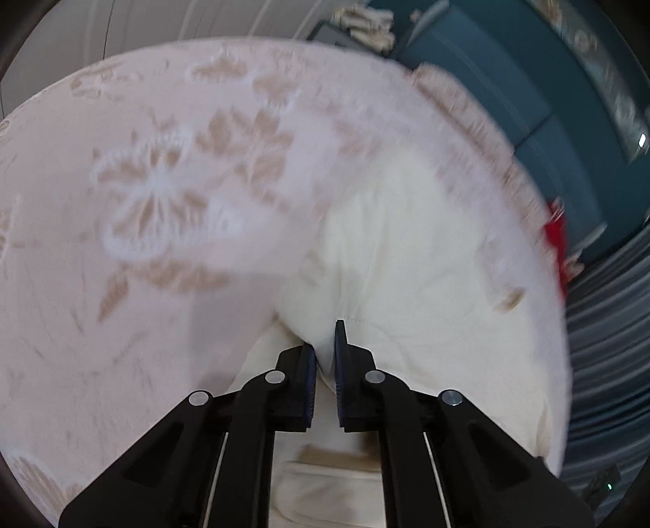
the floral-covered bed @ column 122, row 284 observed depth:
103 mm.
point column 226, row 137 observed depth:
183 mm.
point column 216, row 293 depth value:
135 mm.
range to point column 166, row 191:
137 mm.
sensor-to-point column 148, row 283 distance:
113 mm.
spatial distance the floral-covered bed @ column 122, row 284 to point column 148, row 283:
16 mm.
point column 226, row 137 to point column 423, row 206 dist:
254 mm.
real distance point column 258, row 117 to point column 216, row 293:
183 mm.
